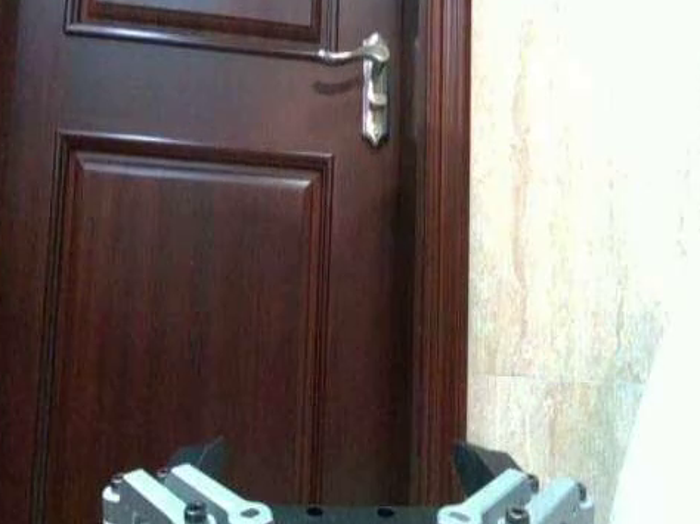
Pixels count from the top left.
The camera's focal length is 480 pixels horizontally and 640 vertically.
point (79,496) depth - 703mm
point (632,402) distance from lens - 735mm
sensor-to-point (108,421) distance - 721mm
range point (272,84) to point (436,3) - 275mm
